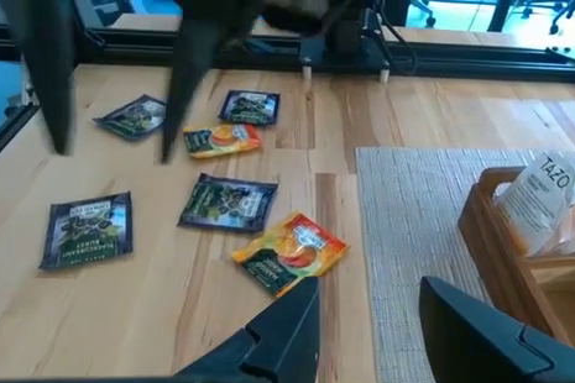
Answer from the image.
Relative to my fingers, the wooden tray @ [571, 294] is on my right.
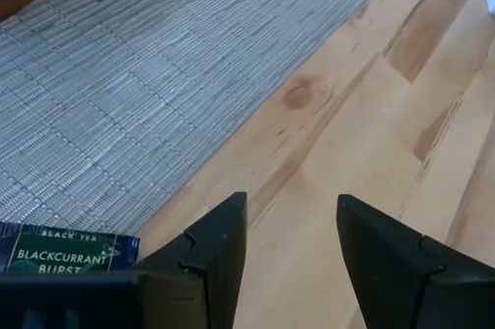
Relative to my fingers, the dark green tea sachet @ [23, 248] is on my left.
